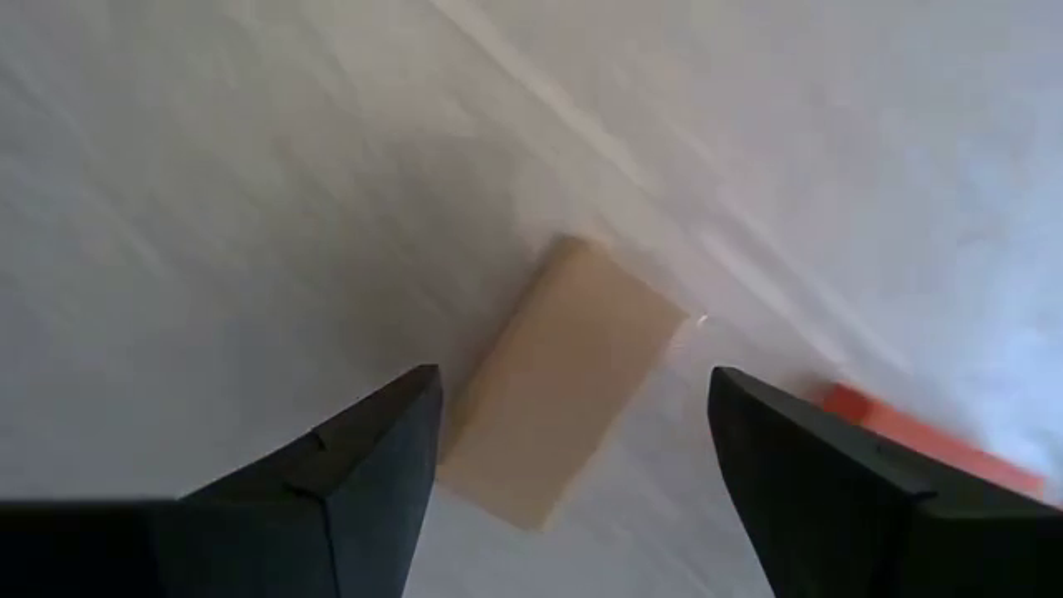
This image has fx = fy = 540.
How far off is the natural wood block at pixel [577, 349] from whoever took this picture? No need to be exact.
about 5 inches
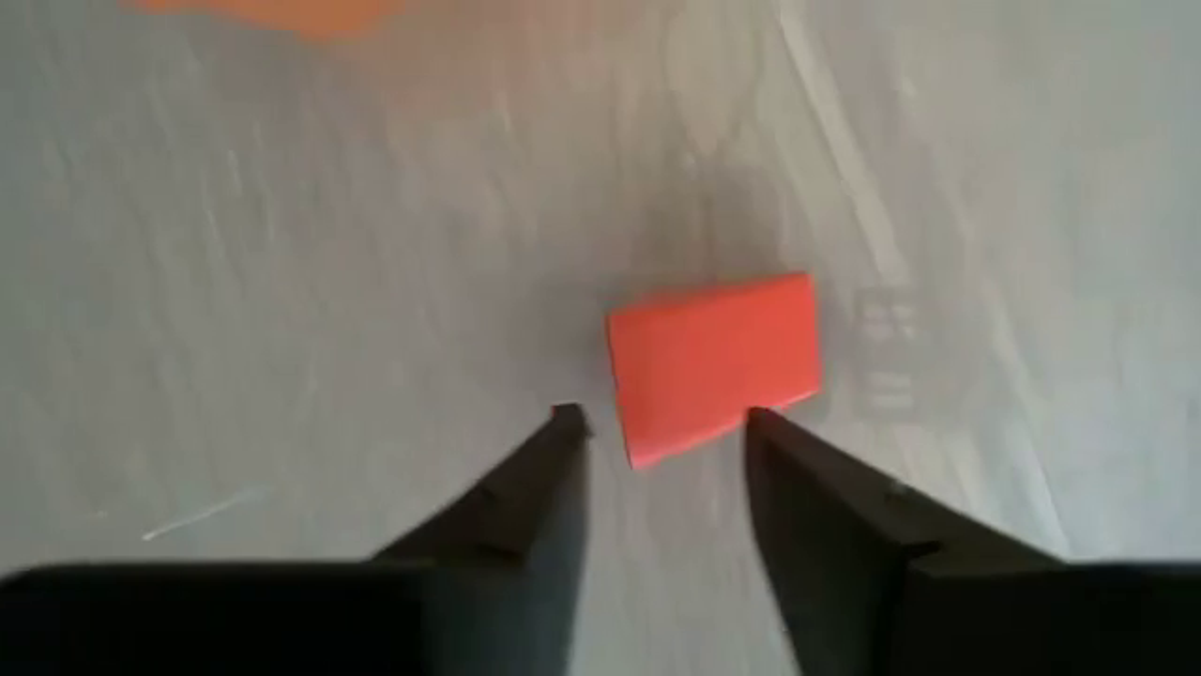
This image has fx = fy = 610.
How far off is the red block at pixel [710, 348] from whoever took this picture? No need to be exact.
about 5 inches
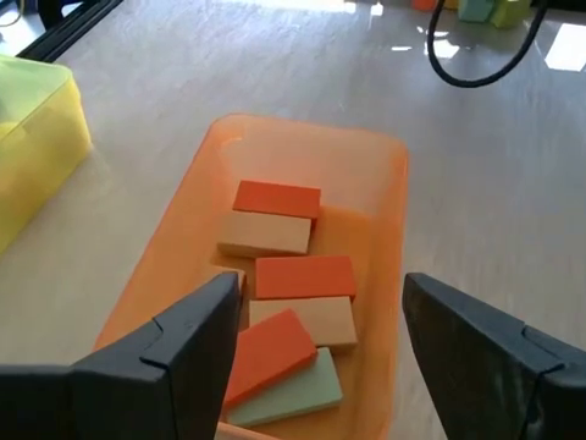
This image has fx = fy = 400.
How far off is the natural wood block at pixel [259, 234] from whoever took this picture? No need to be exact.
about 10 inches
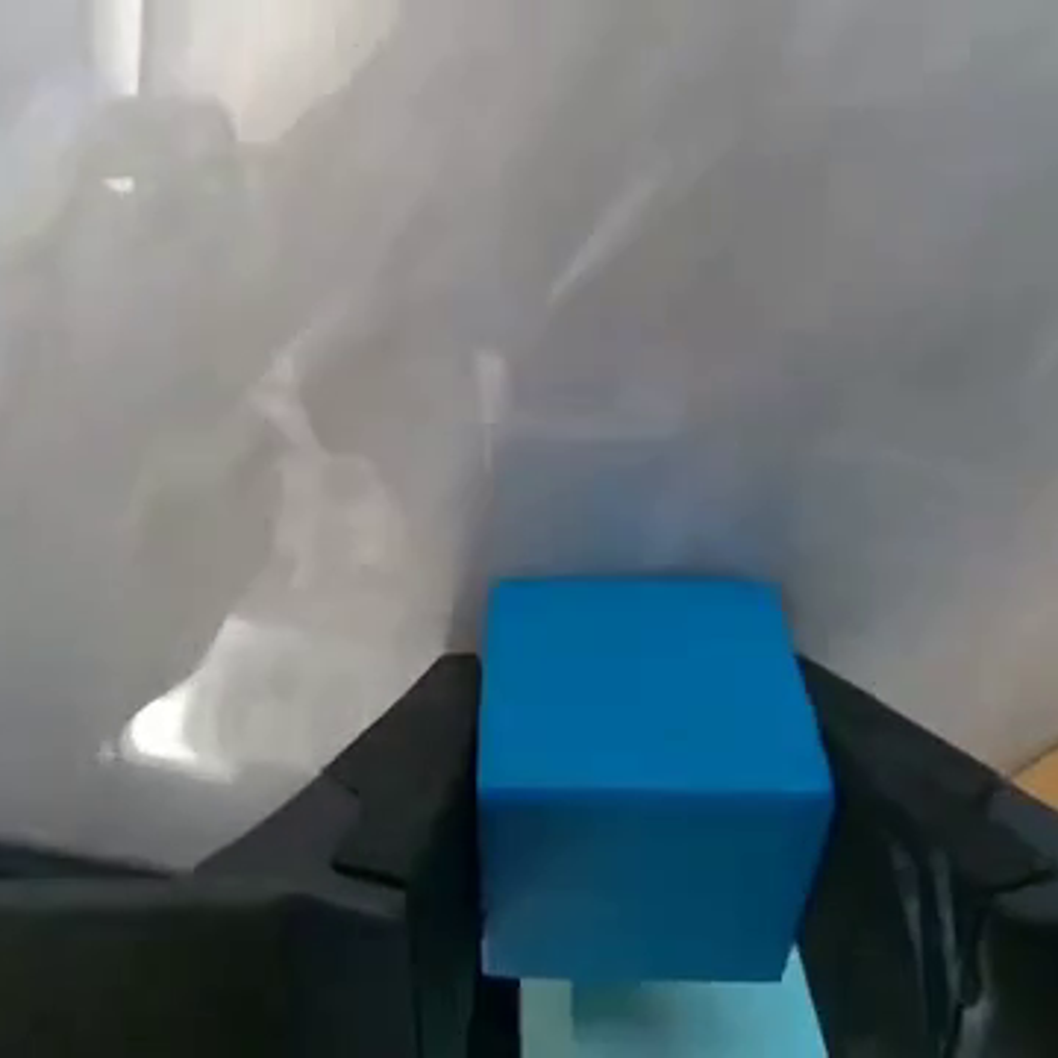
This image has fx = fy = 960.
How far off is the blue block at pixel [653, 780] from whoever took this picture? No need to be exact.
about 3 inches
